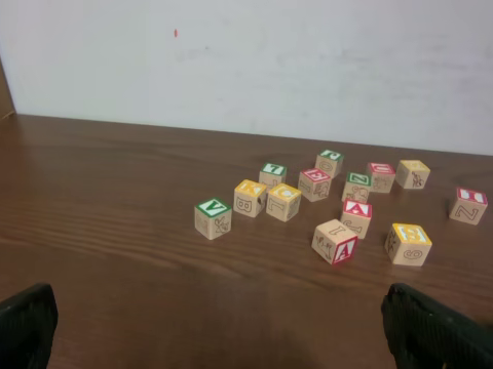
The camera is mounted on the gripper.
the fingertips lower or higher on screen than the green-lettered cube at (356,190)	lower
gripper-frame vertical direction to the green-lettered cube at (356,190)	down
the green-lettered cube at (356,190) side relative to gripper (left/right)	right
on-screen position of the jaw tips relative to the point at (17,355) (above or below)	above
